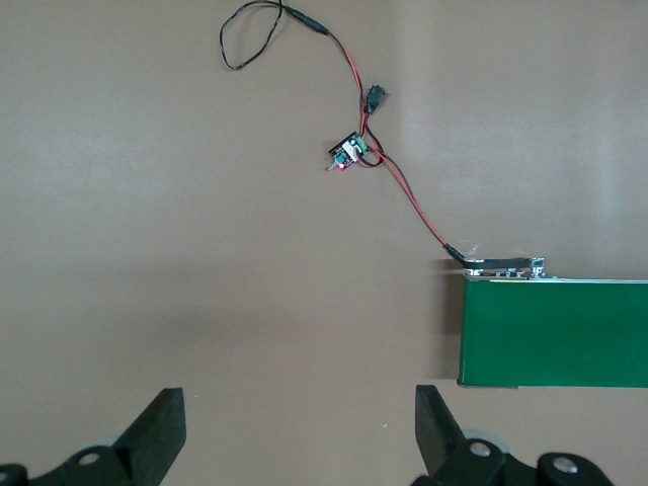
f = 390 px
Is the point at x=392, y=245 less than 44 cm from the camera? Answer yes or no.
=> No.
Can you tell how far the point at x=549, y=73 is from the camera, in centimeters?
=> About 56.0 cm.
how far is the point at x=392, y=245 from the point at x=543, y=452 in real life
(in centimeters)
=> About 41.7 cm.
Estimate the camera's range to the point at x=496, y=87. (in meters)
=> About 0.563 m.
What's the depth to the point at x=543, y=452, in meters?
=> About 0.625 m.
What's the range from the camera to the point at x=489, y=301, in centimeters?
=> About 53.0 cm.
